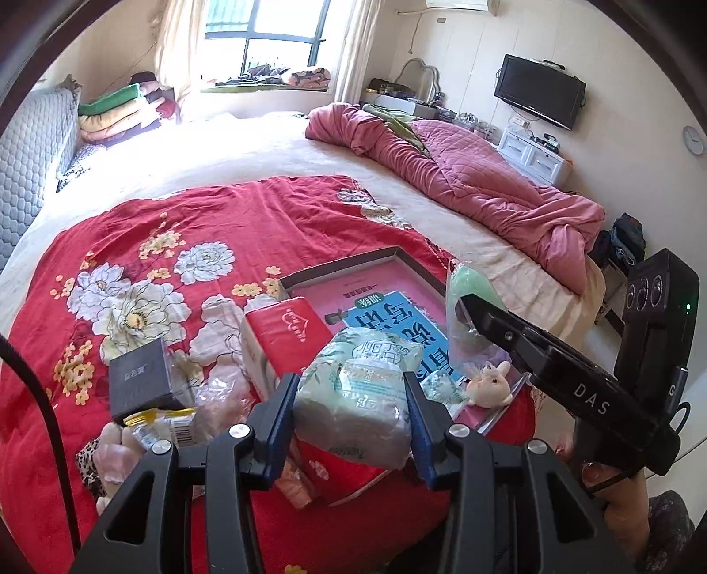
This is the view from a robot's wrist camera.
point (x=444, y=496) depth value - 22.6cm
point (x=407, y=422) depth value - 9.3cm
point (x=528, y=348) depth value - 11.1cm
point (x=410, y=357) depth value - 12.4cm
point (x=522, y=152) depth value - 148.7cm
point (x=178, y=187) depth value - 56.3cm
